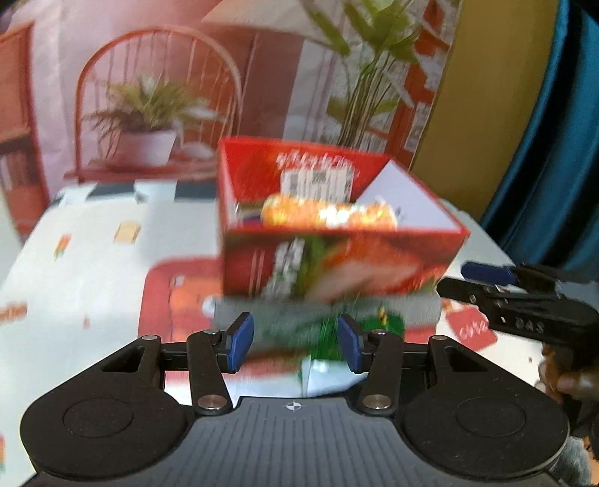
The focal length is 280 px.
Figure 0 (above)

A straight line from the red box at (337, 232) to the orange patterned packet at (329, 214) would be 15.4 centimeters long.
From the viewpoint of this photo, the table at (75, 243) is 33.8 centimeters away.
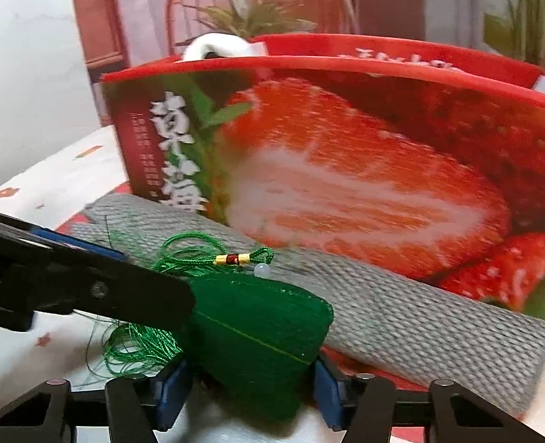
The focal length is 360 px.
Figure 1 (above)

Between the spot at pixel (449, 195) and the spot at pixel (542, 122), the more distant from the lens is the spot at pixel (449, 195).
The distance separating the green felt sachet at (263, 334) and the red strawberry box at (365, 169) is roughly 8.9 centimeters.
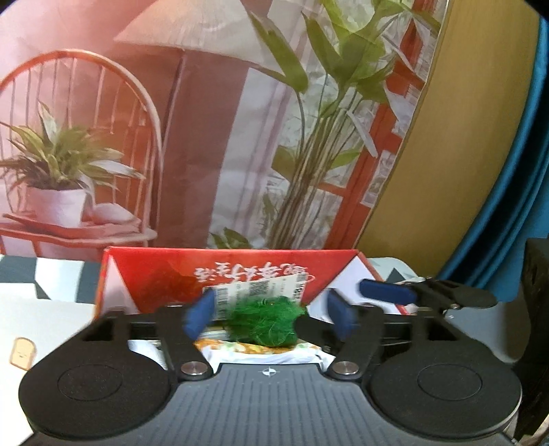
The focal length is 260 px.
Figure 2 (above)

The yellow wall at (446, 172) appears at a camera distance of 52.4 centimeters.
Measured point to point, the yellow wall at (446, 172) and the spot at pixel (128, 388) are 70.1 centimeters apart.
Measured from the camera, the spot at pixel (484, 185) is 49.1 centimeters away.
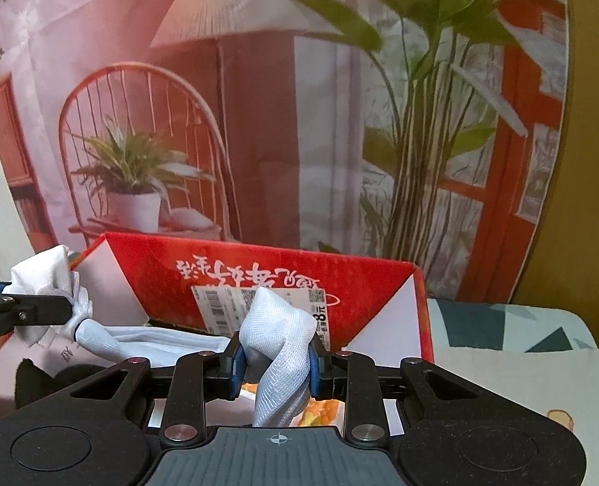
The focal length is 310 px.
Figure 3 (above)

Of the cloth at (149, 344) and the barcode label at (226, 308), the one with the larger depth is the barcode label.
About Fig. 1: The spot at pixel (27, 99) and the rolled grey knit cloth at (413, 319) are 125.5 centimeters apart.
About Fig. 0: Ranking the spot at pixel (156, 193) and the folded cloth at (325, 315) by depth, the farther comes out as the spot at pixel (156, 193).
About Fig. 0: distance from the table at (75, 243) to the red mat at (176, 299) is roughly 21.1 centimeters
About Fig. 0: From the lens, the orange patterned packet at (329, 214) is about 41.0 centimeters away.
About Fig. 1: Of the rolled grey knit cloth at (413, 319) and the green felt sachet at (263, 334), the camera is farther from the rolled grey knit cloth.
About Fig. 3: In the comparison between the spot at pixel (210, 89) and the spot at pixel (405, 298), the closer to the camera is the spot at pixel (405, 298).
